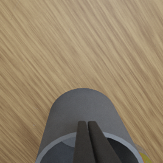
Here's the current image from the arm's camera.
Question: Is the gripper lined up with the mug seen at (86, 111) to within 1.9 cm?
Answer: Yes.

